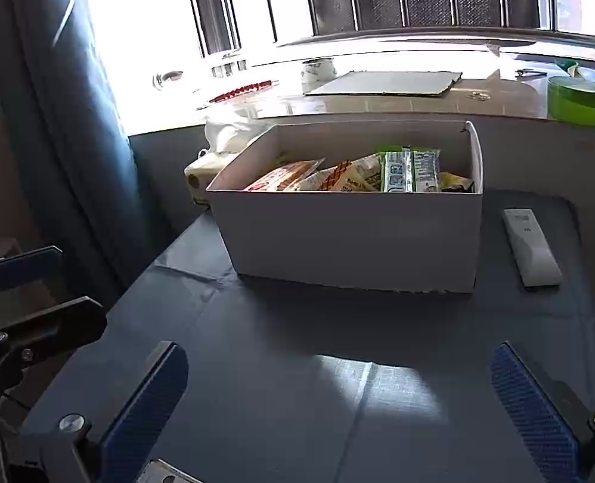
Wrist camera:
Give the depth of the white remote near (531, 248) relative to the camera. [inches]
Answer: Roughly 13.3 inches.
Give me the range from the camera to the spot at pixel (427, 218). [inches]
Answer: Estimated at 12.2 inches.
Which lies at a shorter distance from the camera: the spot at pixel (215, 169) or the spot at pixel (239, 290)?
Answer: That's the spot at pixel (239, 290).
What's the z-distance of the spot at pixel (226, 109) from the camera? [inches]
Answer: That's 29.0 inches.
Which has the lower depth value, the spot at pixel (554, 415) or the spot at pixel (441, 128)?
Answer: The spot at pixel (554, 415) sits closer.
